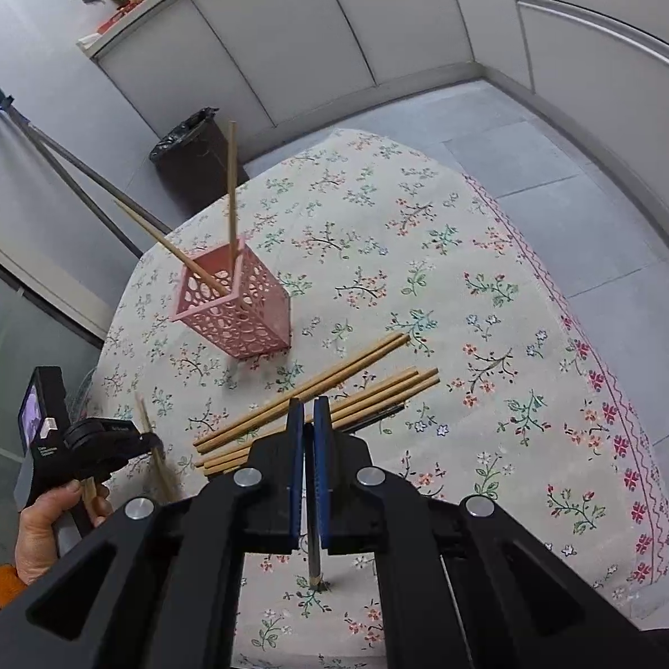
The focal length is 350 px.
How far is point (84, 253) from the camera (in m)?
0.686
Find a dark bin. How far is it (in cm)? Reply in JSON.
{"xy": [191, 156], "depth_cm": 94.6}
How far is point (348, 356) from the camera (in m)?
0.316
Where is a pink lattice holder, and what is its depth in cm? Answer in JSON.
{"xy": [247, 321], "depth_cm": 31.6}
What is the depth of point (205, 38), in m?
0.806
